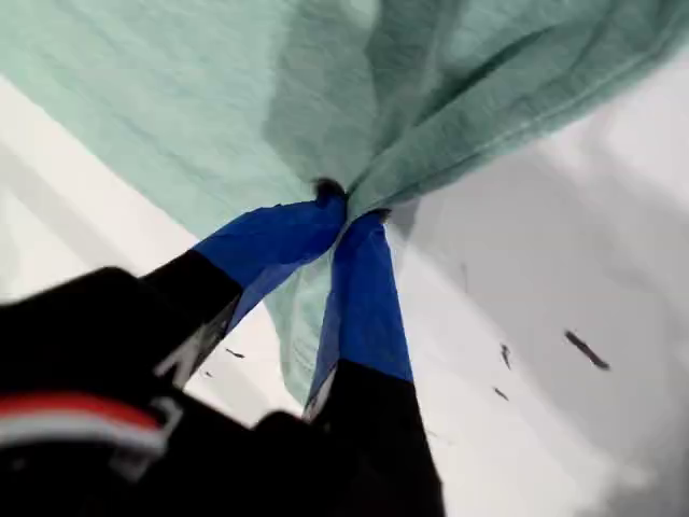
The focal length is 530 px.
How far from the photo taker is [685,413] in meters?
0.179

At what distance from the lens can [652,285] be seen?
0.531ft
